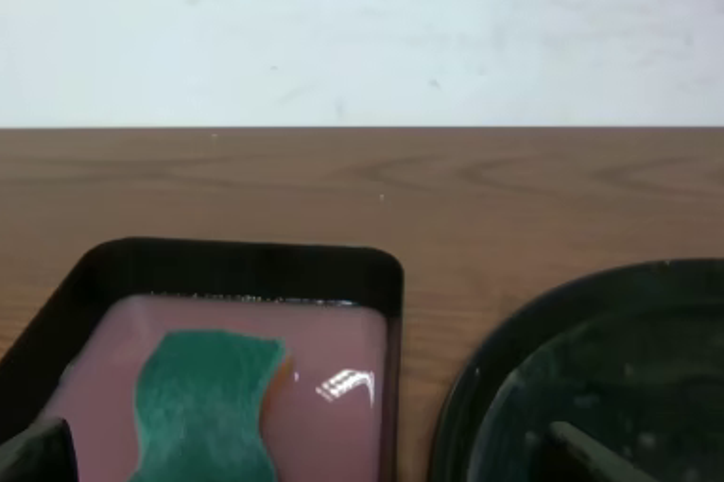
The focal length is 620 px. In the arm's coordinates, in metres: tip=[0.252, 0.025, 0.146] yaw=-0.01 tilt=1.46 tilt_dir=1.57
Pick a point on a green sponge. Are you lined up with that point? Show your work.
Green sponge: pixel (201, 443)
Going straight down, the gripper lands: below the picture
Offset right in the picture ≈ -0.049 m
Offset up in the picture ≈ 0.109 m
Picture right, in the arm's axes = (cos(yaw), sin(yaw)) = (cos(-0.01), sin(-0.01)) = (1.000, -0.010)
Picture up, in the arm's axes = (-sin(yaw), cos(yaw)) = (0.010, 1.000)
Move = offset right × picture right + offset up × picture up = -0.049 × (1.000, -0.010) + 0.109 × (0.010, 1.000) = (-0.048, 0.109) m
Target = tip + move = (0.252, 0.025) + (-0.048, 0.109) = (0.204, 0.134) m
Length of the move = √((-0.048)² + 0.109²) = 0.119 m
Lined up (within 0.02 m)? 0.119 ≥ 0.02, so no
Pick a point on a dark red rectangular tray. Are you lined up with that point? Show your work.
Dark red rectangular tray: pixel (244, 263)
Going straight down, the gripper lands: below the picture
Offset right in the picture ≈ -0.042 m
Offset up in the picture ≈ 0.240 m
Picture right, in the arm's axes = (cos(yaw), sin(yaw)) = (cos(-0.01), sin(-0.01)) = (1.000, -0.010)
Picture up, in the arm's axes = (-sin(yaw), cos(yaw)) = (0.010, 1.000)
Move = offset right × picture right + offset up × picture up = -0.042 × (1.000, -0.010) + 0.240 × (0.010, 1.000) = (-0.040, 0.240) m
Target = tip + move = (0.252, 0.025) + (-0.040, 0.240) = (0.212, 0.265) m
Length of the move = √((-0.040)² + 0.240²) = 0.243 m
Lined up (within 0.02 m)? 0.243 ≥ 0.02, so no
